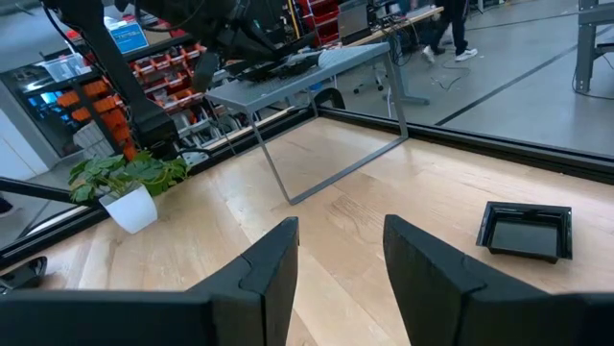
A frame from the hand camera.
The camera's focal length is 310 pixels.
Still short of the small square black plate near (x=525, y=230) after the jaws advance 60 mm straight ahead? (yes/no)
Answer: Yes
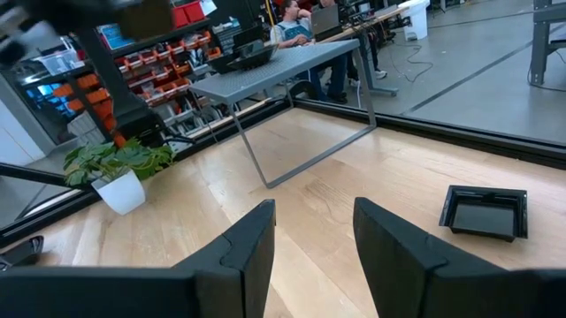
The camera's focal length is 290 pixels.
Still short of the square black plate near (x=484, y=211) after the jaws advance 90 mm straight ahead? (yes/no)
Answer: Yes
